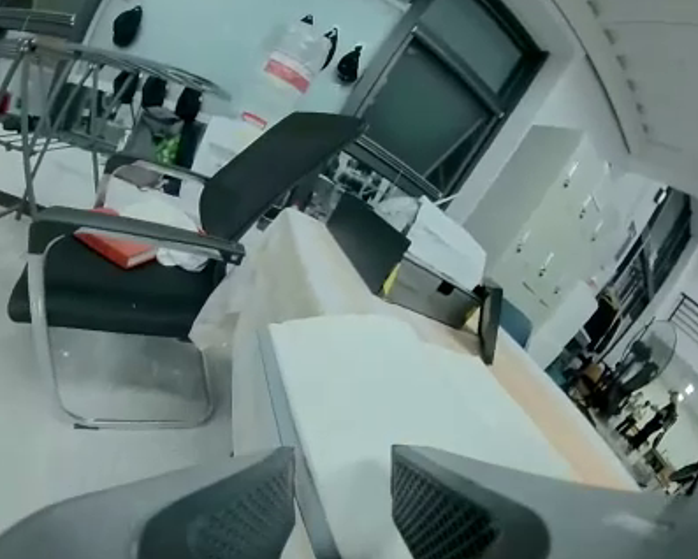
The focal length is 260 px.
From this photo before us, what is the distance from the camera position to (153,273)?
0.583m

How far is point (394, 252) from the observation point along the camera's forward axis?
32.4 centimetres

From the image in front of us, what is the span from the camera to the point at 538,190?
127.3 cm

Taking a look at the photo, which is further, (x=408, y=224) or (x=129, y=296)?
(x=129, y=296)

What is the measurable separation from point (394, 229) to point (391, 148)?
69.41 inches

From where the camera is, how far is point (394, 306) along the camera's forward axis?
0.336m

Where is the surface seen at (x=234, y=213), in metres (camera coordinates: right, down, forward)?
(-0.260, -0.155, 0.579)

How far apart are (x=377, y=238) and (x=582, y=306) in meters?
2.373

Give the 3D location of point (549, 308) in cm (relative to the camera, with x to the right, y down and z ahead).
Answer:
(149.4, 17.9, 168.4)

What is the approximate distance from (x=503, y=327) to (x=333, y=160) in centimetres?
145.2

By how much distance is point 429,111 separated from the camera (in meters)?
1.722

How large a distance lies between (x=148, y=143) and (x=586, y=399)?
15.598 feet

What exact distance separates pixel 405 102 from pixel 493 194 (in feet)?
2.822

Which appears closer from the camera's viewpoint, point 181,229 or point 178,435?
point 181,229

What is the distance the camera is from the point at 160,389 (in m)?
0.772

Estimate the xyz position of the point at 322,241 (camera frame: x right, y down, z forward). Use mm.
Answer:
(-42, -60, 419)

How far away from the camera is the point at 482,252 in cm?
41.2

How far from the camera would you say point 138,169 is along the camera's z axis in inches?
44.79

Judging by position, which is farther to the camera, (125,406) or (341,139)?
(125,406)

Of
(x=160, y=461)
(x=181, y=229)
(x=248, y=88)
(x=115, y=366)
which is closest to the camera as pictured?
(x=181, y=229)

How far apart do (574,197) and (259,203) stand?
1706mm

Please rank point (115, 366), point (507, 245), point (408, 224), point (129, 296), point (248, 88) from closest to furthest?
point (408, 224) < point (129, 296) < point (115, 366) < point (248, 88) < point (507, 245)

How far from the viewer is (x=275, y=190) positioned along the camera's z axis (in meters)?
0.517
